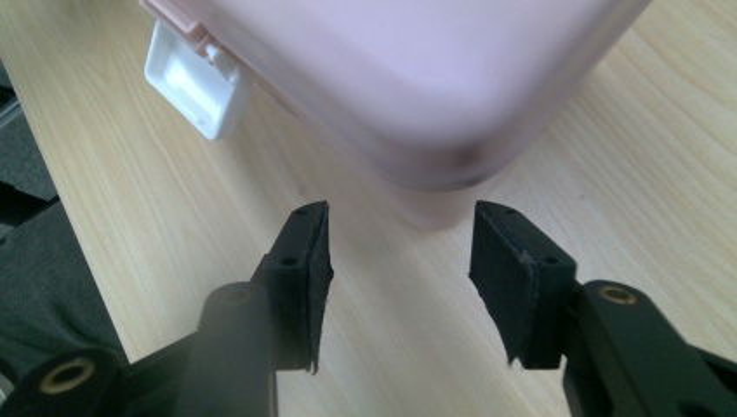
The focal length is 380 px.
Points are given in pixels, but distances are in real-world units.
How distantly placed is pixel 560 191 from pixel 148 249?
0.260 m

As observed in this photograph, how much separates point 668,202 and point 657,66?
0.258 ft

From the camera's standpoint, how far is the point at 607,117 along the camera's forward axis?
0.214m

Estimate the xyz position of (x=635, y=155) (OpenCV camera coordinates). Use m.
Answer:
(0.148, -0.029, 0.208)

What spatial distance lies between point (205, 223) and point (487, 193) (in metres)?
0.178

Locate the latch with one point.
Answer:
(195,86)

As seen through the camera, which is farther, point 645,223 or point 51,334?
point 51,334

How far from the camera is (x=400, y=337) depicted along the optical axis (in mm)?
213

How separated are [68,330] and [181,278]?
0.594 ft

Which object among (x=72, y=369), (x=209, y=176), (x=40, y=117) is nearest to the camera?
(x=72, y=369)

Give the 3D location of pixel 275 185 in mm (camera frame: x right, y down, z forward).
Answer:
(-59, -14, 242)

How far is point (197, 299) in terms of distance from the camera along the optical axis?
23.7cm

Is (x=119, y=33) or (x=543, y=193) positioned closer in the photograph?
(x=543, y=193)

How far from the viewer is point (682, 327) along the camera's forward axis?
19.0 cm

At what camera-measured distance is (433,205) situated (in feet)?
0.724

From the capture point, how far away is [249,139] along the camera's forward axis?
25.0cm

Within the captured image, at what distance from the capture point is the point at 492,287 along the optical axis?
93 millimetres

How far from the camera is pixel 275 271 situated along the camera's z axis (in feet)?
0.242
